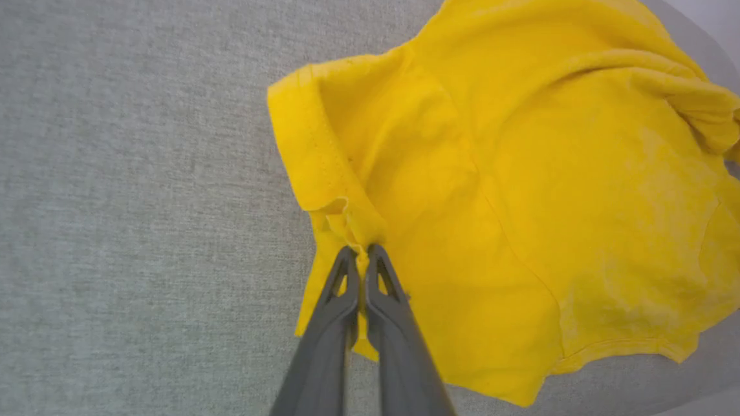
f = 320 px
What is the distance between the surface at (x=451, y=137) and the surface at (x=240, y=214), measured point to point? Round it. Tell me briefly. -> Close to 10 centimeters.
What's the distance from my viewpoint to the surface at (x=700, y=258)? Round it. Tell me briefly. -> Depth: 23 centimeters.
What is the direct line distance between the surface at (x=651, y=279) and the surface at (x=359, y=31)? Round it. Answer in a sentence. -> That's roughly 23 centimeters.
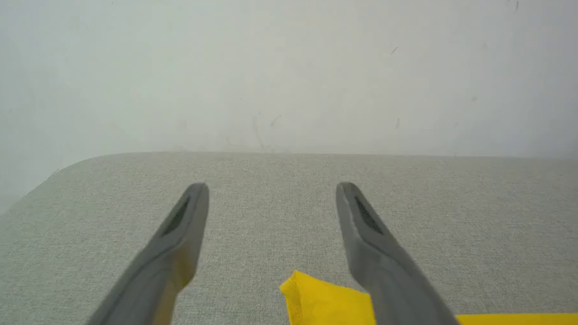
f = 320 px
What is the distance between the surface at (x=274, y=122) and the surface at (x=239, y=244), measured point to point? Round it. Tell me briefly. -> Close to 35 centimeters.
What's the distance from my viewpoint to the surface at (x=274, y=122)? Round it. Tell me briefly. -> Depth: 60 centimeters.
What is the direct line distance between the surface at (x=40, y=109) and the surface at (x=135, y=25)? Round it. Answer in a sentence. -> That's roughly 29 centimeters.
